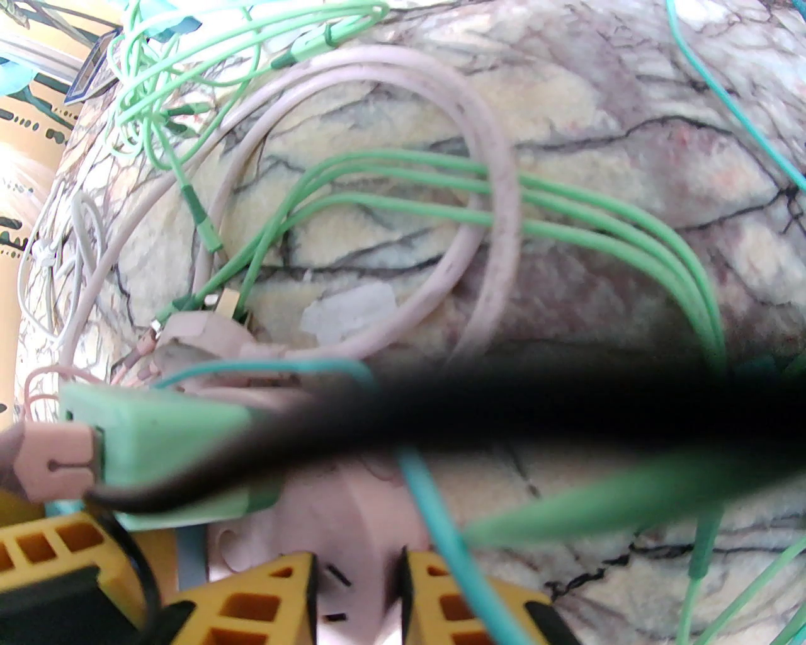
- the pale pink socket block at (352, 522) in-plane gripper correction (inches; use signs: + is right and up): [-0.2, 0.1]
